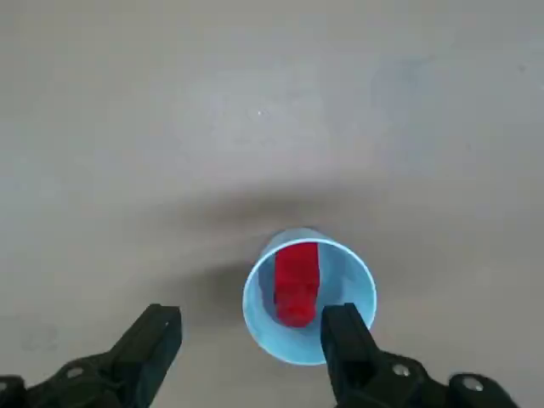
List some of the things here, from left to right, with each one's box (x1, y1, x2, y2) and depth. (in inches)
light blue cup: [242, 228, 377, 366], 8.9 in
red block: [275, 243, 320, 327], 8.6 in

